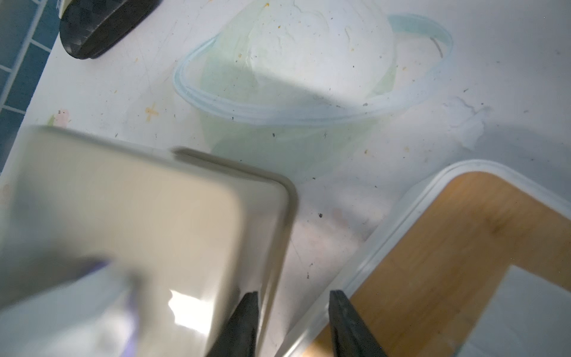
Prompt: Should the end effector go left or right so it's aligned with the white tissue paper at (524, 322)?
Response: The white tissue paper at (524, 322)? right.

